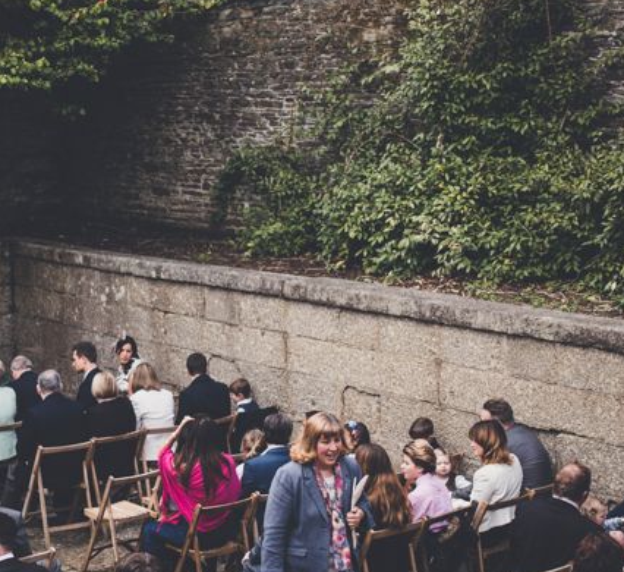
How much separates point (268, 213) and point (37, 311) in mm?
3170

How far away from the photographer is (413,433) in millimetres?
8383

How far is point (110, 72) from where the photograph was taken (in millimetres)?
15297

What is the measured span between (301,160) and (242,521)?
5.98 meters

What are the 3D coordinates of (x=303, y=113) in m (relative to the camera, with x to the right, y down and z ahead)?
(-0.09, -1.88, 13.10)

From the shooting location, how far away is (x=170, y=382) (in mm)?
12439

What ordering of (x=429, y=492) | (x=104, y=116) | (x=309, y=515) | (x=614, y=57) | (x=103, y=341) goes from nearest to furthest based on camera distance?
(x=309, y=515), (x=429, y=492), (x=614, y=57), (x=103, y=341), (x=104, y=116)

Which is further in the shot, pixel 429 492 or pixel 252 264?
pixel 252 264

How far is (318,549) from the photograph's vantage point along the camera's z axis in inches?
249

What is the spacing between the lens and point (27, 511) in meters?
9.70

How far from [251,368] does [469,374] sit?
106 inches

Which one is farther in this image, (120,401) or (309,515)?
(120,401)

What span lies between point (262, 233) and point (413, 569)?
6.05m

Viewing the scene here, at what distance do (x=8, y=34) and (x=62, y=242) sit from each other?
257 centimetres

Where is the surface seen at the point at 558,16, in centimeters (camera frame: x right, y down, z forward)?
(225, -246, 1111)

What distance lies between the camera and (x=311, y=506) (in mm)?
6325

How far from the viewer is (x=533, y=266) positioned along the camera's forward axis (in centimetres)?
1043

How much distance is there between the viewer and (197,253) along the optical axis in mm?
13350

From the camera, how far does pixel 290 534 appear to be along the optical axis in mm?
6345

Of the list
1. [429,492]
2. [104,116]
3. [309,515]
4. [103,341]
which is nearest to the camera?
[309,515]

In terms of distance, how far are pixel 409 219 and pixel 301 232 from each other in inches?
67.0

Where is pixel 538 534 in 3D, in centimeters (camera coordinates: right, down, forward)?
(129, 142, 690)

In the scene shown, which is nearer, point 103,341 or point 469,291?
point 469,291
